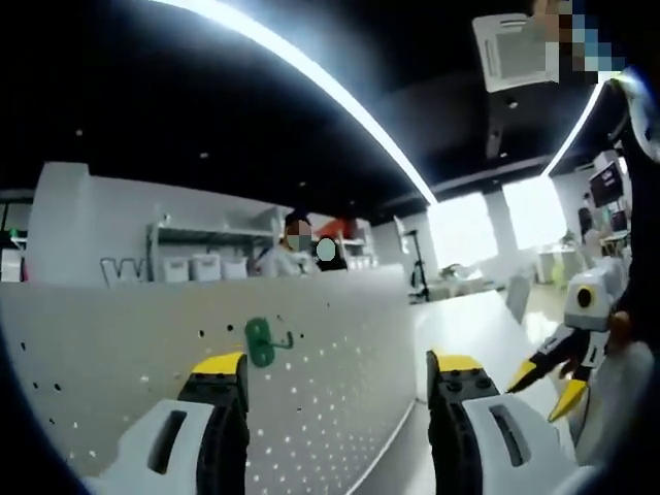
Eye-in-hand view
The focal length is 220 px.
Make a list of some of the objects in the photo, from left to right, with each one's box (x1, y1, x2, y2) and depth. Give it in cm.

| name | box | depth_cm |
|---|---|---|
| metal shelf rack | [146, 222, 278, 282] | 159.9 |
| white storage bin | [162, 257, 190, 283] | 152.6 |
| white storage bin | [190, 253, 221, 282] | 166.7 |
| white storage bin | [221, 258, 248, 279] | 198.4 |
| green plastic hook | [245, 318, 294, 368] | 16.7 |

